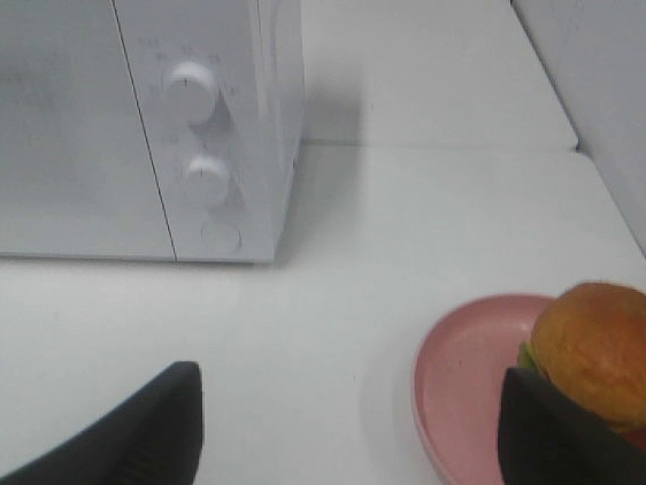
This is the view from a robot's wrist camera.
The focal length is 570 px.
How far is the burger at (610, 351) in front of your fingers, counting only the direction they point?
18.0 cm
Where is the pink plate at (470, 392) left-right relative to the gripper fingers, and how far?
Right: 9.2 cm
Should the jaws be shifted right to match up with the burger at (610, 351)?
Yes
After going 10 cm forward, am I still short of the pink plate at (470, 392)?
Yes
